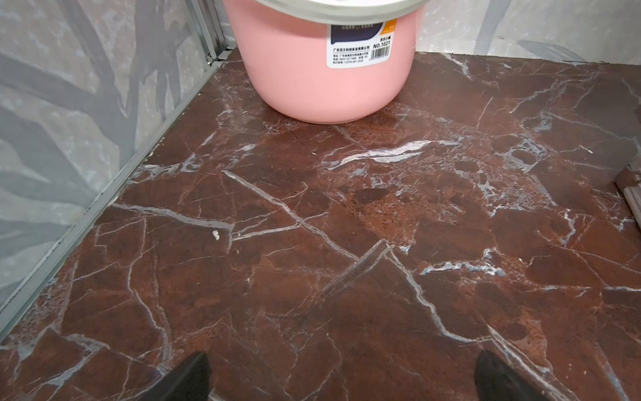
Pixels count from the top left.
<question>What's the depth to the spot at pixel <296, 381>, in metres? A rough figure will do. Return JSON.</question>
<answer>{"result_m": 0.14}</answer>
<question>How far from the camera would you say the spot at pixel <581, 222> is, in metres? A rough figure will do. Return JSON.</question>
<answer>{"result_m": 0.19}</answer>
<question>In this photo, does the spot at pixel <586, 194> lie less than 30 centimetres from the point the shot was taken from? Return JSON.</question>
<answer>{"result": true}</answer>
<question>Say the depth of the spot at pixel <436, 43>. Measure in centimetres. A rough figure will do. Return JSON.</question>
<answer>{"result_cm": 37}</answer>
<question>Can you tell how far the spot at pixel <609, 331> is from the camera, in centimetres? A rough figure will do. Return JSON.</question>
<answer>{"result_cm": 14}</answer>
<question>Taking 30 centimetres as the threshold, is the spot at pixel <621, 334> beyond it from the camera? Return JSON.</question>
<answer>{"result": false}</answer>
